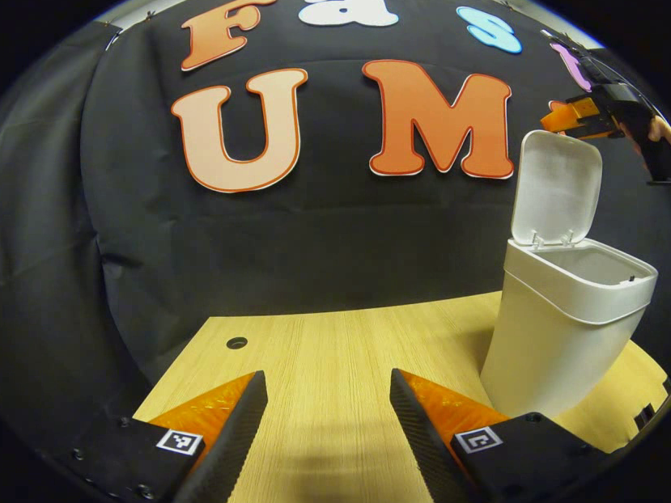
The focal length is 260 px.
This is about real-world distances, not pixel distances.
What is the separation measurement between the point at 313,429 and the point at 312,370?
0.497 feet

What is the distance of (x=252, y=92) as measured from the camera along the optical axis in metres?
0.393

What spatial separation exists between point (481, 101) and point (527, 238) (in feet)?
1.206

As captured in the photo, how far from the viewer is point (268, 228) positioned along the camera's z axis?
512 mm

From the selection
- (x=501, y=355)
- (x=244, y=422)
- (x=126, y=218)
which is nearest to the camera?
(x=244, y=422)

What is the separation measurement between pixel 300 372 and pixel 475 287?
1.565 ft

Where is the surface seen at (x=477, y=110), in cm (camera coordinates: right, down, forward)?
(31.2, -35.4, 42.3)

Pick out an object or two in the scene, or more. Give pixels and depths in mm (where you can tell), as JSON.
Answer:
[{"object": "desktop", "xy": [327, 349], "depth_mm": 511}, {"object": "open garbage bin", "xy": [566, 332]}]

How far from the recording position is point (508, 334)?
308 millimetres

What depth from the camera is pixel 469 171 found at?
481mm

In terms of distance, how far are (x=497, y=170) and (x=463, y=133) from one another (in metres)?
0.122

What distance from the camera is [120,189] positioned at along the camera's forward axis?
1.275ft

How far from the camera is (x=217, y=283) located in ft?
1.820

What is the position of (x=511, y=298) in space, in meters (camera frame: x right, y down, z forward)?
(0.255, 0.073, 0.307)

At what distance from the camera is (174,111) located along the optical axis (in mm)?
385

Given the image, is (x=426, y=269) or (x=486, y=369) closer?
(x=486, y=369)

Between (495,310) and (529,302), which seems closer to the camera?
(529,302)

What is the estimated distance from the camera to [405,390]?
0.107m
